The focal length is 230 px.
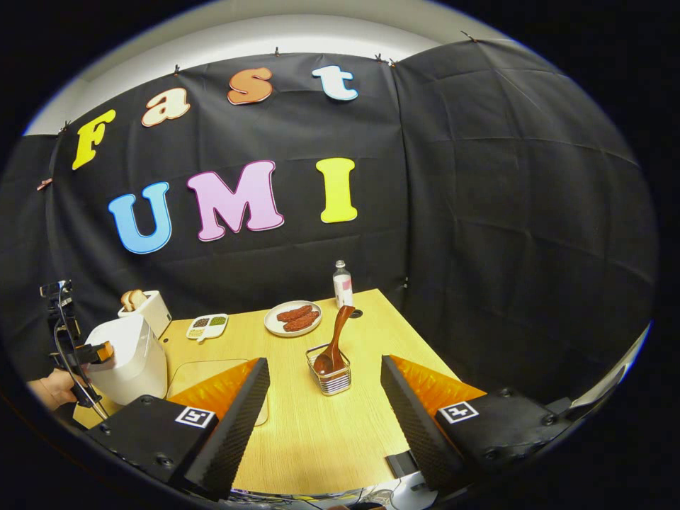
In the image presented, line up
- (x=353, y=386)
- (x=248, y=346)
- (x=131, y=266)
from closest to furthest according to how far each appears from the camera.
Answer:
(x=353, y=386), (x=248, y=346), (x=131, y=266)

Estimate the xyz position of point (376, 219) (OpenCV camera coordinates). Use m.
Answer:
(0.164, -0.180, 0.993)

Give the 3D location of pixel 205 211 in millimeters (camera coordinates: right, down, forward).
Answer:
(-531, -201, 772)

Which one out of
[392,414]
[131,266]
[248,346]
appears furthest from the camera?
[131,266]

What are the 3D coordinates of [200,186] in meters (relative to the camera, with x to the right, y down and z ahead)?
(-0.548, -0.315, 0.740)

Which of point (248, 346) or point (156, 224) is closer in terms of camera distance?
point (248, 346)

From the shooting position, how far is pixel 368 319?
27.78 inches

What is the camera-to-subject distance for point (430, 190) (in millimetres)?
899

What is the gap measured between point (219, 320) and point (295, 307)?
30.5 centimetres

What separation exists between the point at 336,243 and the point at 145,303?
33.16 inches

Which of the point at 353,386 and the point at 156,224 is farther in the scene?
the point at 156,224

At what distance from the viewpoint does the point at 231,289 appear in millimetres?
881

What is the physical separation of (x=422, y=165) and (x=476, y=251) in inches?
18.98

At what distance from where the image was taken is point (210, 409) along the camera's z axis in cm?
6.8

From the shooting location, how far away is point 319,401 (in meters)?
0.40

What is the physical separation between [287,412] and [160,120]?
4.202ft

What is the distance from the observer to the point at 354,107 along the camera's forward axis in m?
0.84

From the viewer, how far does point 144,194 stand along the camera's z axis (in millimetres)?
654

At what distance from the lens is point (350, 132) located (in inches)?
34.03

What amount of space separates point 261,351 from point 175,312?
58.4cm

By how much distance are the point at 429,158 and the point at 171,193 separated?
110.2 centimetres

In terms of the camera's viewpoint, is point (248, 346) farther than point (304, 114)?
No

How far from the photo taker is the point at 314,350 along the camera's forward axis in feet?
1.64
